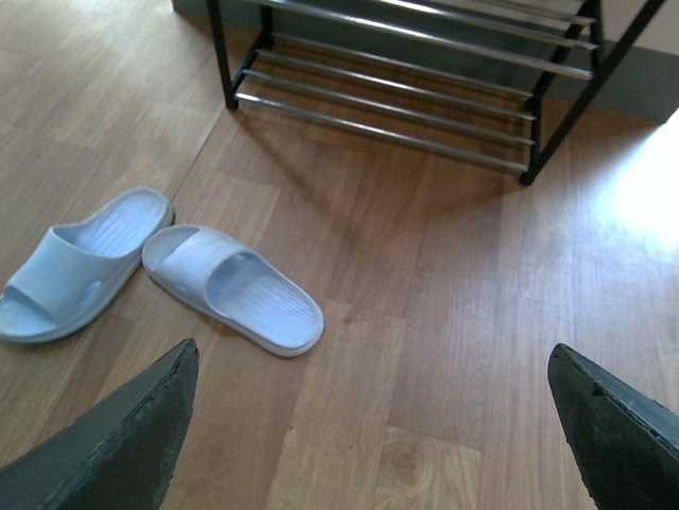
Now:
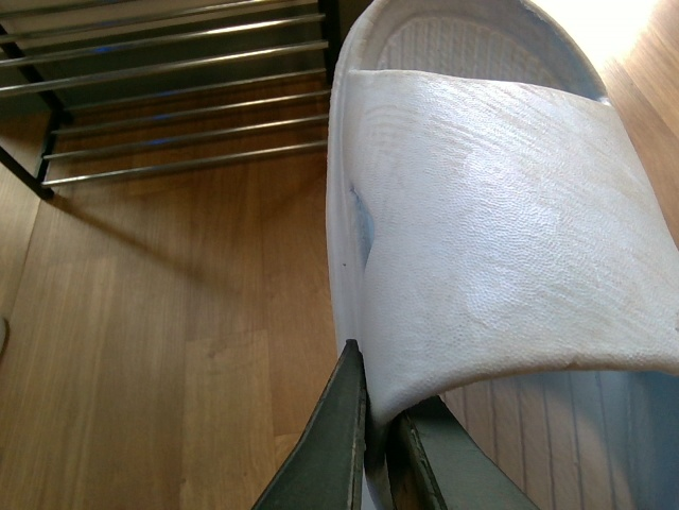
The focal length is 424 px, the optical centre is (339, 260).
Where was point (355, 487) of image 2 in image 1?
on the gripper
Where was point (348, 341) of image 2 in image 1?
on the gripper
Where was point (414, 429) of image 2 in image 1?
on the gripper
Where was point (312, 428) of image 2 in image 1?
on the gripper
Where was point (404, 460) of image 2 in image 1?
on the gripper
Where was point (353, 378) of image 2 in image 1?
on the gripper
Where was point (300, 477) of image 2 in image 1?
on the gripper
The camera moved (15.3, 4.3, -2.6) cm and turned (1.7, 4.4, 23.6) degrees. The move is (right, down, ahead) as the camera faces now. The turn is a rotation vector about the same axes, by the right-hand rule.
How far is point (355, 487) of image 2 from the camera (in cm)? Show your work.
Same point in image 1: it moves with the camera, so can't triangulate
Depth ≈ 5.8 cm
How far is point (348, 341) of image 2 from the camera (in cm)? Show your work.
Same point in image 1: it moves with the camera, so can't triangulate
Depth ≈ 8.9 cm
